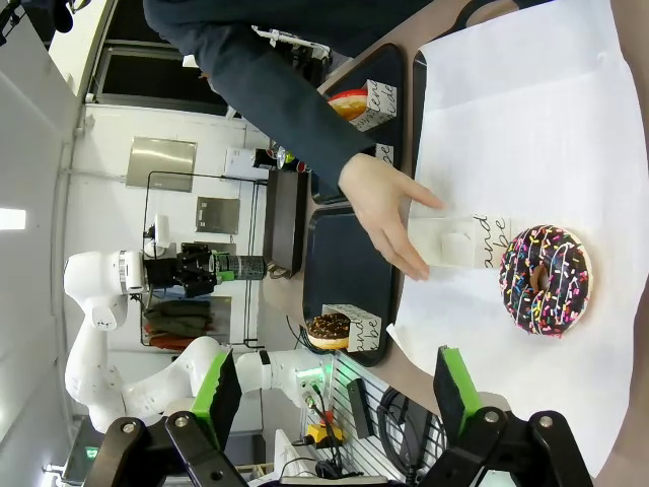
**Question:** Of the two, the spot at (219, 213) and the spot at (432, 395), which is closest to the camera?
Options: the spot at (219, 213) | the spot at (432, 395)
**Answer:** the spot at (432, 395)

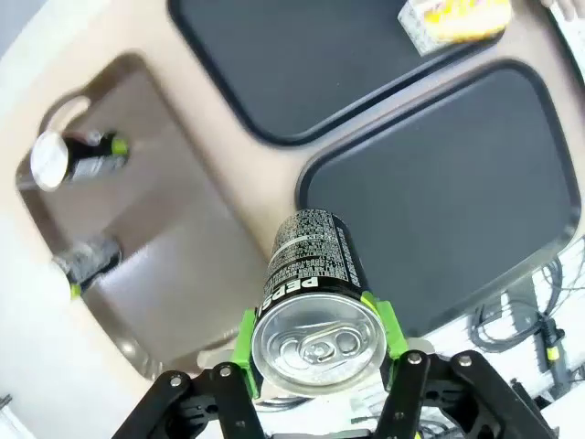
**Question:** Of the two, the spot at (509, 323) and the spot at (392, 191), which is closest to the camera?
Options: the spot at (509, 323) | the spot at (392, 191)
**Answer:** the spot at (392, 191)

